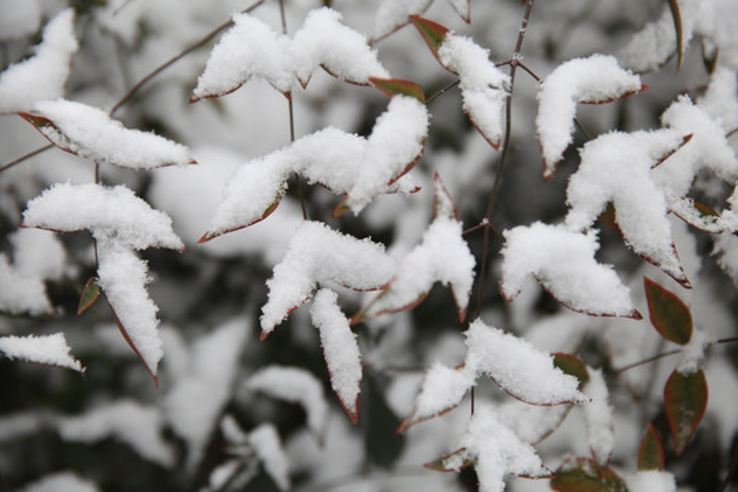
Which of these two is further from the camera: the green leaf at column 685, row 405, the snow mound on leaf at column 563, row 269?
the green leaf
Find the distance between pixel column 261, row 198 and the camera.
259 mm
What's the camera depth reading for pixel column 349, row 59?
264 mm
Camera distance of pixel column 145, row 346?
267 mm
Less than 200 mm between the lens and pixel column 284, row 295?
no
